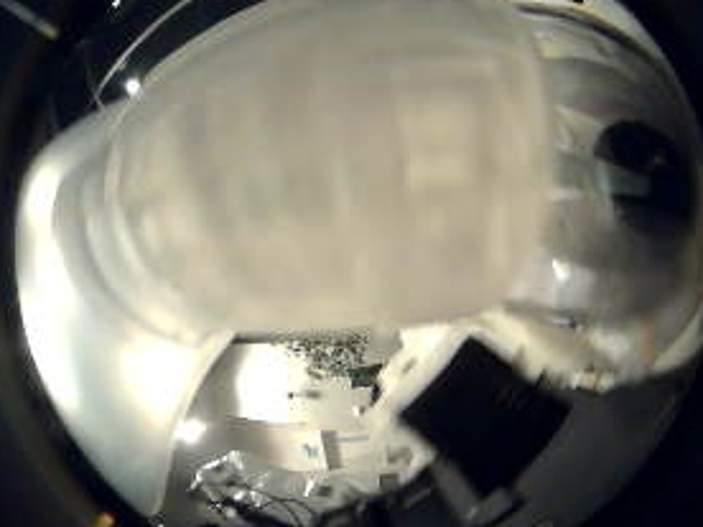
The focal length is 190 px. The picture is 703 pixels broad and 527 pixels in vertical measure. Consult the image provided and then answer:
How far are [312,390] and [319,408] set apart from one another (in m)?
0.32

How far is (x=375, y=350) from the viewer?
8.903 ft

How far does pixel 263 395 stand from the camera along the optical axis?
275.8 centimetres

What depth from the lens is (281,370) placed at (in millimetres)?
2921

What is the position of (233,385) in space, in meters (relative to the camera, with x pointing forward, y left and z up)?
(2.823, 2.136, -2.234)

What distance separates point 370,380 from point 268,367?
1.71 meters

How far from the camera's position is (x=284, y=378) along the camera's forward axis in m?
2.87

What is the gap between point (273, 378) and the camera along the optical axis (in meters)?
2.88

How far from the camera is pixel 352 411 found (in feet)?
8.50

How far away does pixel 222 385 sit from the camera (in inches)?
110.68

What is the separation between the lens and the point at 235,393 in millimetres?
2767

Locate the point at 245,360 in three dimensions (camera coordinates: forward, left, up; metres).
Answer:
(3.030, 1.890, -1.755)

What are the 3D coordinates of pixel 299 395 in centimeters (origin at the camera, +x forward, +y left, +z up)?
(274.0, 86.2, -214.8)

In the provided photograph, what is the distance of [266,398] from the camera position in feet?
8.98
